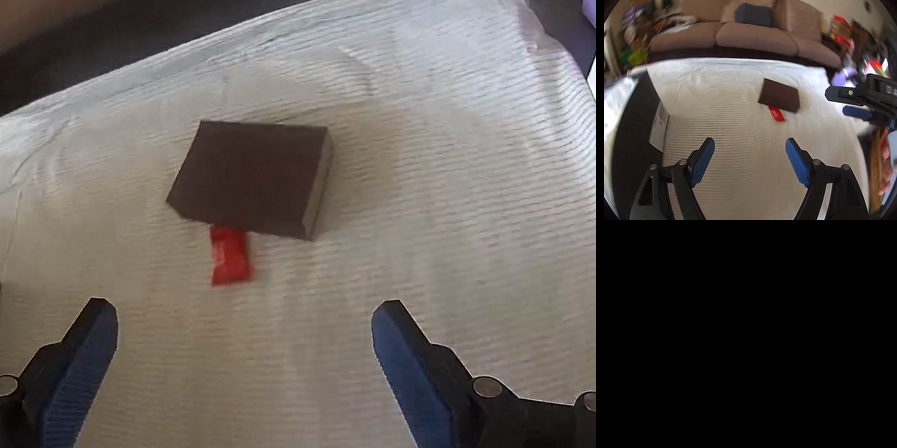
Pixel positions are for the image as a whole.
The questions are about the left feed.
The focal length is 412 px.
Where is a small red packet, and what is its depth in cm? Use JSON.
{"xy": [229, 255], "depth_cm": 25.8}
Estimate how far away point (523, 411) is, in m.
0.060
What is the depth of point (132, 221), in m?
0.303
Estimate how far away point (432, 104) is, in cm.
25.5
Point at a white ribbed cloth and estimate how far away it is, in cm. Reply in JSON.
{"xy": [320, 350], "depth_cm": 21.2}
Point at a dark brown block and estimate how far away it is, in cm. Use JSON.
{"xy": [255, 177], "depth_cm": 25.6}
